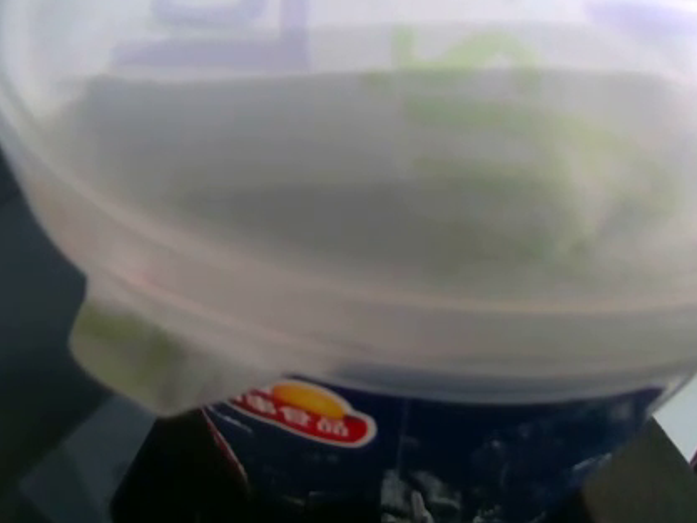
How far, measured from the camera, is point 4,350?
0.930 feet

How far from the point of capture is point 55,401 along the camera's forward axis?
0.877 feet

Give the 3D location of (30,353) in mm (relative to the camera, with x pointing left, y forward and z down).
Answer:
(163, 283, 47)

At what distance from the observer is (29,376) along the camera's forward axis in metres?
0.28

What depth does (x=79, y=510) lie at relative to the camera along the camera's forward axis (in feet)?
0.78

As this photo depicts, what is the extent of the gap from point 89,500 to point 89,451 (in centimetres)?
2.2

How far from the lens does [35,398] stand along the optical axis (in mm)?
269

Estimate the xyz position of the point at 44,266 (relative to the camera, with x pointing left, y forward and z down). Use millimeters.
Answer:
(172, 313, 3)

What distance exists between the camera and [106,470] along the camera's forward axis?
24.7 cm

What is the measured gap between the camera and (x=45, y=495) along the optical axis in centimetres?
24.2

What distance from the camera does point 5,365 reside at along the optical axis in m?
0.28

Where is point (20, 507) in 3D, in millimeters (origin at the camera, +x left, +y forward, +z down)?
(144, 240, 108)

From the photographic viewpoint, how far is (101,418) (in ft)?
0.86
